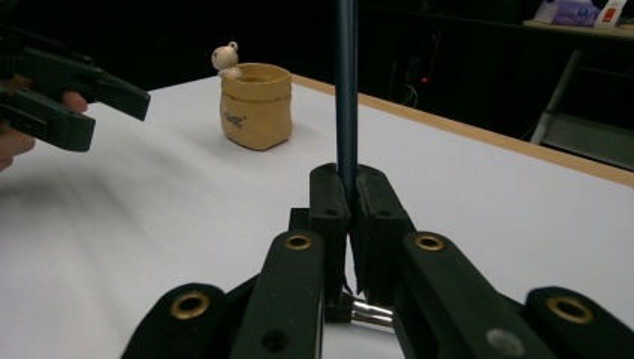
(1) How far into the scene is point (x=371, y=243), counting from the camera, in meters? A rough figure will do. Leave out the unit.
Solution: 0.08
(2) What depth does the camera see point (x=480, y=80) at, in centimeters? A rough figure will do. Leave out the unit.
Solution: 154
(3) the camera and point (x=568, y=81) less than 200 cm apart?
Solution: yes
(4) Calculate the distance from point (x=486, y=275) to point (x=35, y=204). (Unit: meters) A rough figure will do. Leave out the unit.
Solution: 0.35
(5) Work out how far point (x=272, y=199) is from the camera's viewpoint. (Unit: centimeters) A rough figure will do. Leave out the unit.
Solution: 29
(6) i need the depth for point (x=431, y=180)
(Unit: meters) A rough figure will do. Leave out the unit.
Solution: 0.32
